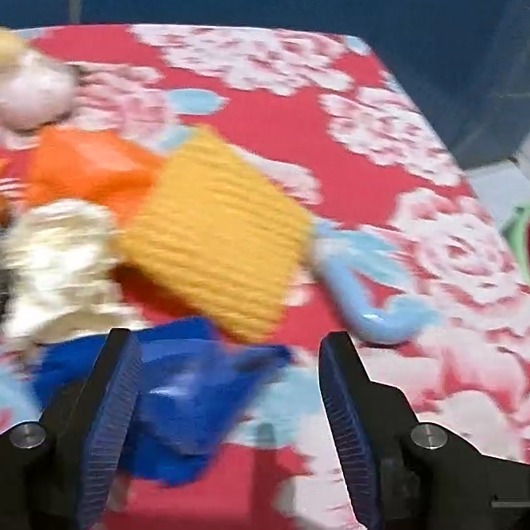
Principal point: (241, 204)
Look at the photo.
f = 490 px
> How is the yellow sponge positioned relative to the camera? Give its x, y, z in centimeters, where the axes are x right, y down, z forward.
[-0.8, 0.8, 20.8]
